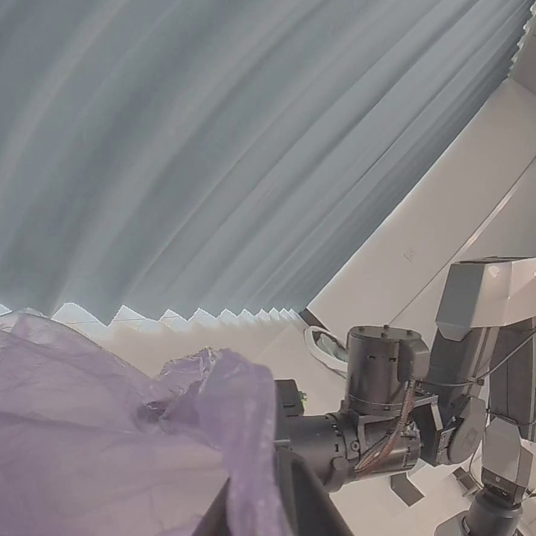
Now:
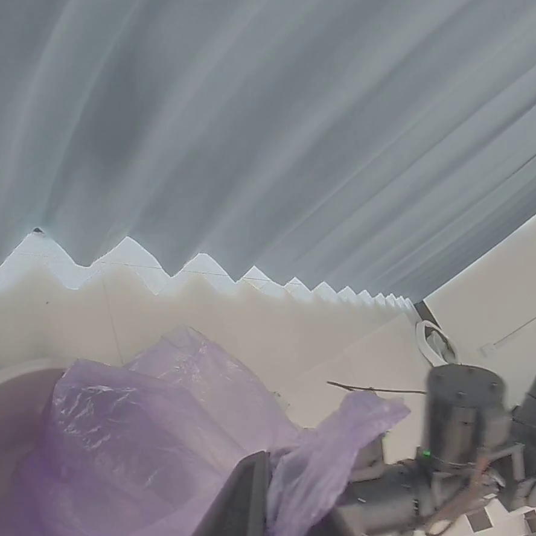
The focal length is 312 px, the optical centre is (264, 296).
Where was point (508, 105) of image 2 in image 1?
[343, 116]
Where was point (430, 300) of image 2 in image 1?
[313, 306]
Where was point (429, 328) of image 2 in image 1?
[317, 332]
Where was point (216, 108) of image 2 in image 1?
[55, 157]
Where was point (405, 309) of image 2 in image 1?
[291, 320]
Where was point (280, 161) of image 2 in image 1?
[123, 200]
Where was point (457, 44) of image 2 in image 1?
[283, 67]
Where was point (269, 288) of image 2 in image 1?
[145, 326]
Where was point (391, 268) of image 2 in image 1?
[265, 283]
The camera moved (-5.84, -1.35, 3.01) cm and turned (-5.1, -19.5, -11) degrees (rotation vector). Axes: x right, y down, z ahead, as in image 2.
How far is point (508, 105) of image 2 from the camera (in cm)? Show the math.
Same point in image 1: (343, 116)
Lens distortion: too large to triangulate
Depth ≈ 64.0 cm
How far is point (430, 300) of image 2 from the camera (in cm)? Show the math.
Same point in image 1: (313, 306)
Lens distortion: too large to triangulate
Depth ≈ 220.8 cm
